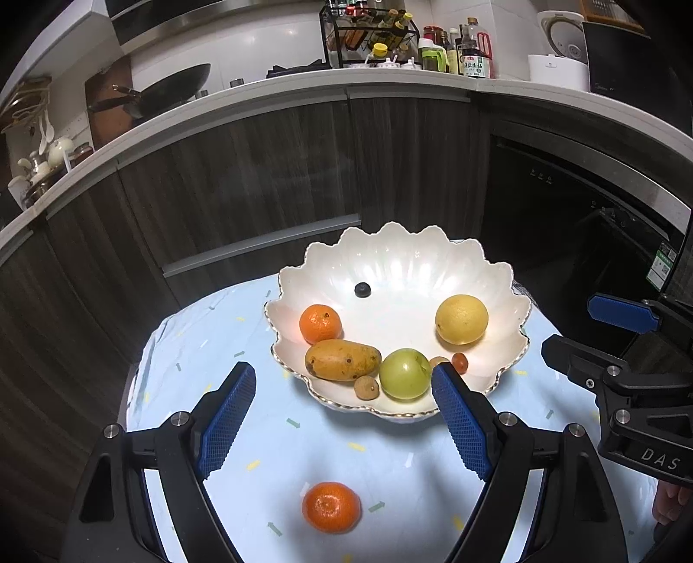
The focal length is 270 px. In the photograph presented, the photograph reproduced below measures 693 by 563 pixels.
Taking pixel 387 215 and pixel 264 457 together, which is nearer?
pixel 264 457

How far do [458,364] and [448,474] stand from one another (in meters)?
0.108

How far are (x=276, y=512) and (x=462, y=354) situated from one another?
0.237 metres

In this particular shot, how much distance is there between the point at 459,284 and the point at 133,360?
1105 mm

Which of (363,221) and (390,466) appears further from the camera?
(363,221)

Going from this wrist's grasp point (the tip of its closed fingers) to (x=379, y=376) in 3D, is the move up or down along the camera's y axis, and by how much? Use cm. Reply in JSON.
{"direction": "down", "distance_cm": 3.9}

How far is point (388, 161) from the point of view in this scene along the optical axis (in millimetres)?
612

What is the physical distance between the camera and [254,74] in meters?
0.731

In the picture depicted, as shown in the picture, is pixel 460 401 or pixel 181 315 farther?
pixel 181 315

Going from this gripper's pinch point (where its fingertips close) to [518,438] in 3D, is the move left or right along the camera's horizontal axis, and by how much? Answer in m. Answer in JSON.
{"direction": "right", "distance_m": 0.053}

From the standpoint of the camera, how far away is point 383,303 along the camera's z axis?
0.346 m

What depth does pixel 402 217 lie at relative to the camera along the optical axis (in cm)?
72.7

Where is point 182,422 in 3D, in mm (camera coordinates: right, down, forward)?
(-51, 41, 66)

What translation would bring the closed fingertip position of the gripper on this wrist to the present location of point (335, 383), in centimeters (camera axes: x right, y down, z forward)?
(-0.7, 4.9, 11.5)

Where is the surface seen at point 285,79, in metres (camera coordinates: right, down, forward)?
(-0.120, -0.449, 0.411)

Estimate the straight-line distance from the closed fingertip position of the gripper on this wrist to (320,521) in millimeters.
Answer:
131

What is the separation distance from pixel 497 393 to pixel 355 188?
0.572m

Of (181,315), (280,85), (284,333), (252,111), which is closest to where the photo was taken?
(284,333)

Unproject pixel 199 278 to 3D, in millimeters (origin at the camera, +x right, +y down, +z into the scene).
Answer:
(-403, -47, 671)

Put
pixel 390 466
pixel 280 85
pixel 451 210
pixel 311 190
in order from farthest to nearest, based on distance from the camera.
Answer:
pixel 451 210 → pixel 311 190 → pixel 280 85 → pixel 390 466

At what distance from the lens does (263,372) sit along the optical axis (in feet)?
0.939

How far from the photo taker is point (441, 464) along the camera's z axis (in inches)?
7.45

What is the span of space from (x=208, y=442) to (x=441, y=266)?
1.131ft

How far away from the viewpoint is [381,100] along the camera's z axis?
0.505 metres

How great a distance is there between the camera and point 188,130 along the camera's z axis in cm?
43.3

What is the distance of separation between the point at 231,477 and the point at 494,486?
23.8 centimetres

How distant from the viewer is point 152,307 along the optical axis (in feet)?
2.220
